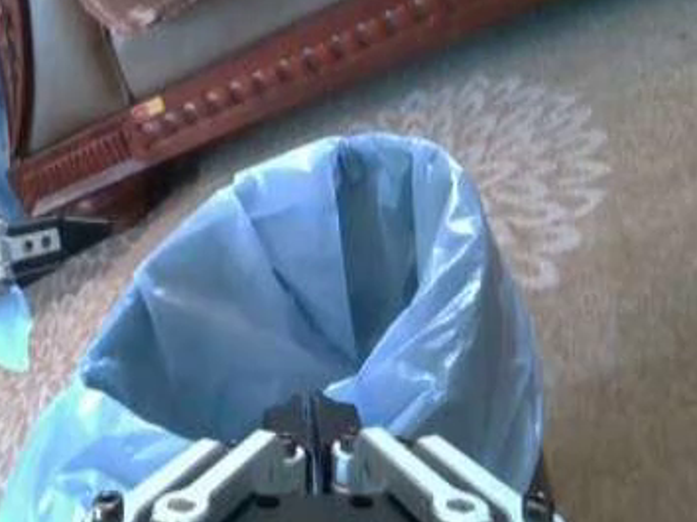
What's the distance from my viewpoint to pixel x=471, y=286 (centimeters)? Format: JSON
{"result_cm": 25.6}
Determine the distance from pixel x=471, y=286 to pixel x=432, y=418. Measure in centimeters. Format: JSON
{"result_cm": 4.6}
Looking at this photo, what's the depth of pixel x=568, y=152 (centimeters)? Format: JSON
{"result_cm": 76.7}
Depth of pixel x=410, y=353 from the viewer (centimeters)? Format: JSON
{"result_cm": 24.1}
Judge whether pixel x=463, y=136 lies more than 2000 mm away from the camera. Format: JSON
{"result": false}
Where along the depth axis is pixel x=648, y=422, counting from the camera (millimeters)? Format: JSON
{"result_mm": 522}
